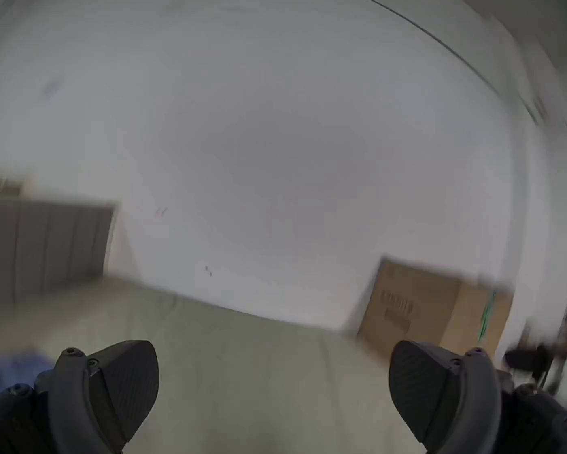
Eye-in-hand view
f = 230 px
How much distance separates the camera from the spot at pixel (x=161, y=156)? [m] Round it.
1.08 m
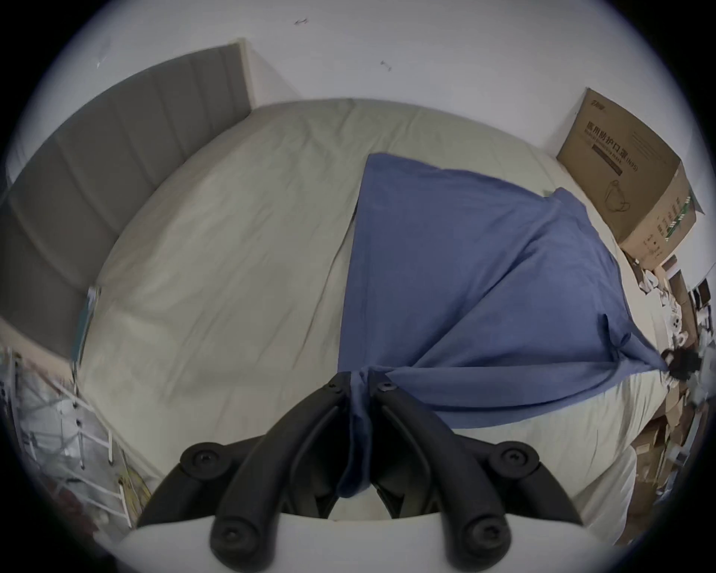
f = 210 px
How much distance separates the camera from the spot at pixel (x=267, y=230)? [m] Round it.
0.26 m
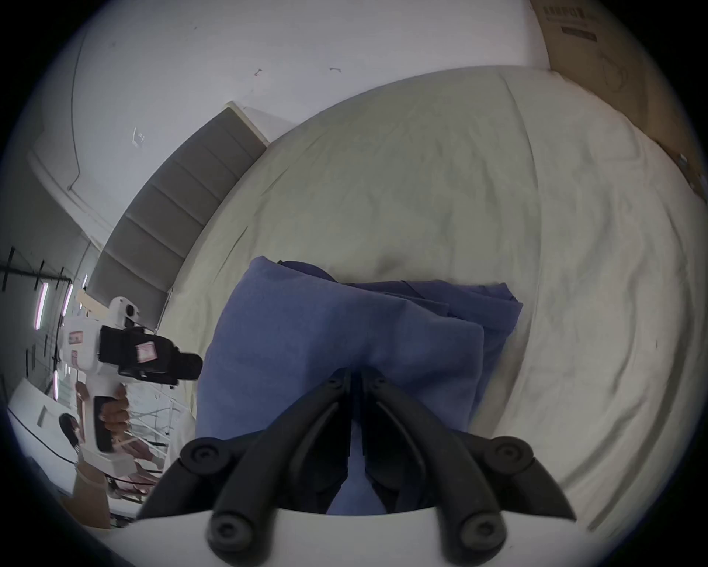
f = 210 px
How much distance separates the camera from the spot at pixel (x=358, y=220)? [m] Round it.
0.22 m
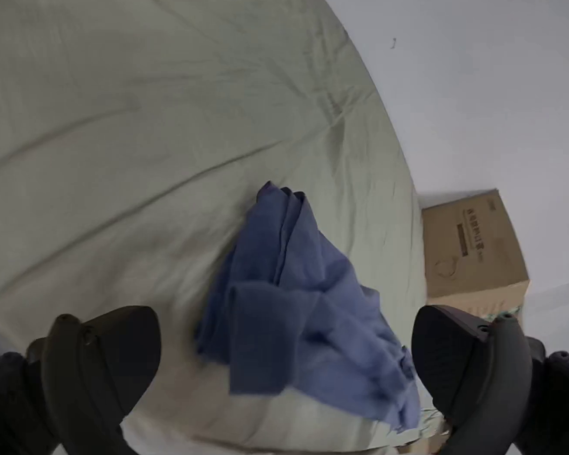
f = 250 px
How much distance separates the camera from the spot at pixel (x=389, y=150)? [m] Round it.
0.77 m
